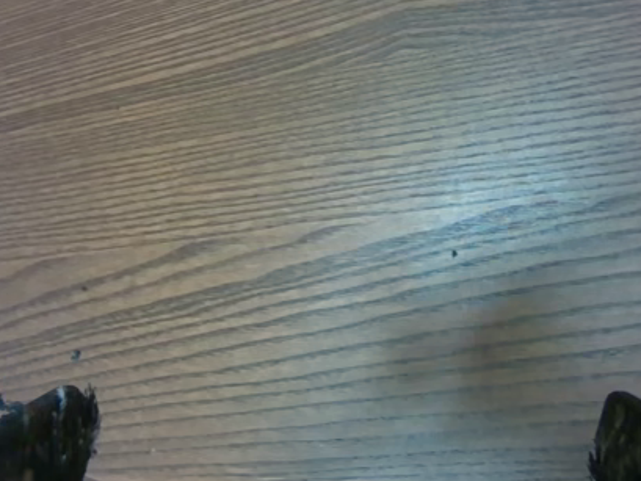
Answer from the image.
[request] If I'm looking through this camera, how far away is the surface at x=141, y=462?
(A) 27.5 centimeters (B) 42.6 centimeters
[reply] A
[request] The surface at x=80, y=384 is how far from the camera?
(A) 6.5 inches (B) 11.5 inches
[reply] B
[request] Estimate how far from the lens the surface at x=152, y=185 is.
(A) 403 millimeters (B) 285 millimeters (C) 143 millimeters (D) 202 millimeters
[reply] B
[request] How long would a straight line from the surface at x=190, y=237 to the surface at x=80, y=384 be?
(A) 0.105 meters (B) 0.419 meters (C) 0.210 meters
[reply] A
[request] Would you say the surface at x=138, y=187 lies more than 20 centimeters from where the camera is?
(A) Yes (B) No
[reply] A
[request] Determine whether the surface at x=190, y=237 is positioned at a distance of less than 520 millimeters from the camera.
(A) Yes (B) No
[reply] A
